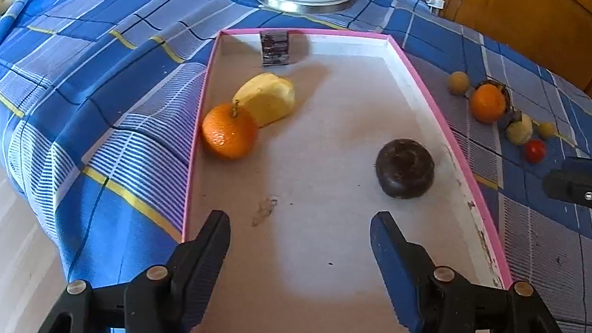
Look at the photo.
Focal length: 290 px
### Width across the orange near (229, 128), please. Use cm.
3.8

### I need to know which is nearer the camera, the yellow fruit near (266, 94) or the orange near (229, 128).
orange

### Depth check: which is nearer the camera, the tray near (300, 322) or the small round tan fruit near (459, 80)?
tray

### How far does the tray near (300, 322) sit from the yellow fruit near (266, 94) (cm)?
16.3

